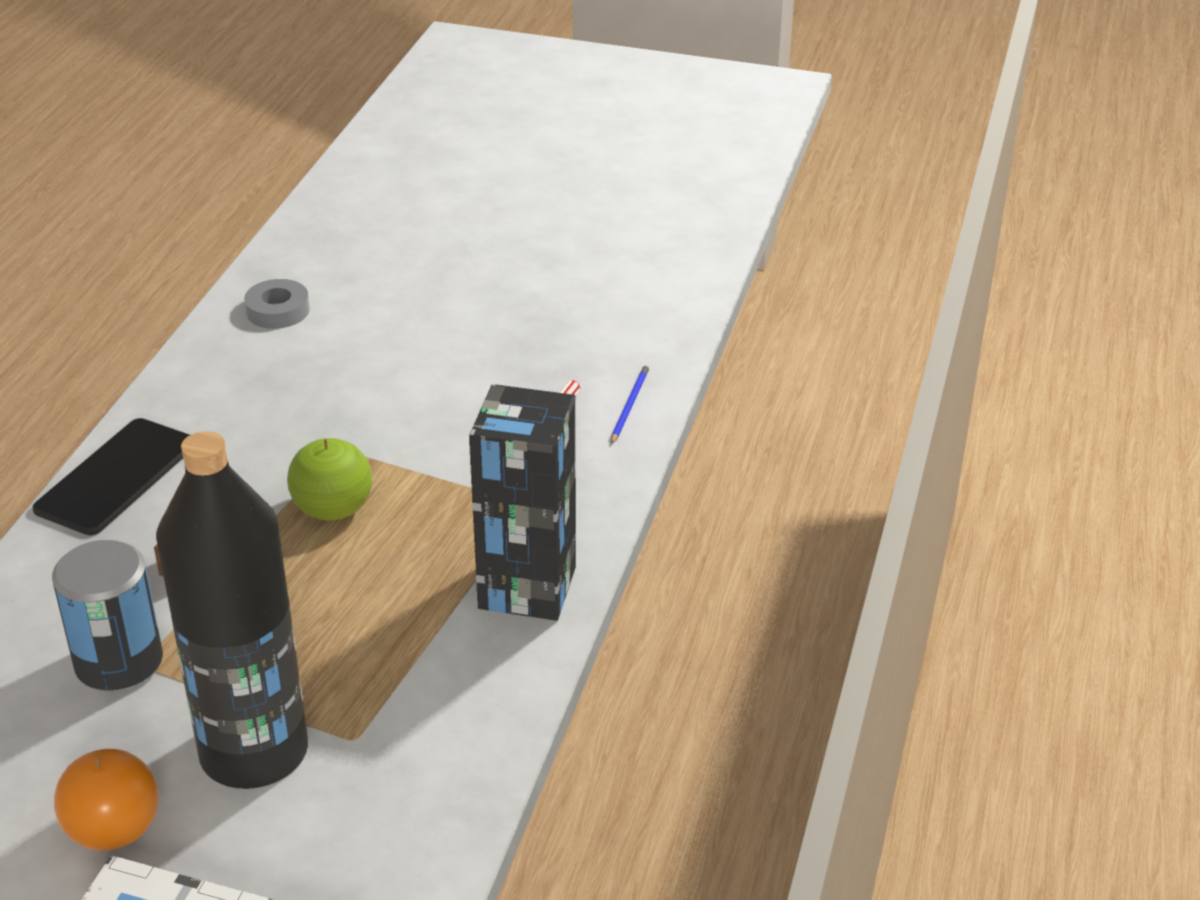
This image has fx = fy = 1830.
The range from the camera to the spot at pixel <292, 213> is 213 cm.
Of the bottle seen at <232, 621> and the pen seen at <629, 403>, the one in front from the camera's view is the bottle.
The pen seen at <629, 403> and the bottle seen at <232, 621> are 61 cm apart.
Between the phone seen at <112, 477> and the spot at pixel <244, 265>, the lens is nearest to the phone seen at <112, 477>.
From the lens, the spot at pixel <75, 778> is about 136 cm away.
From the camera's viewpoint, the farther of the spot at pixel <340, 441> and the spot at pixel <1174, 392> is the spot at pixel <1174, 392>.
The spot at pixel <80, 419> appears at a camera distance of 298 cm.
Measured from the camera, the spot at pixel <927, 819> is 233 cm away.
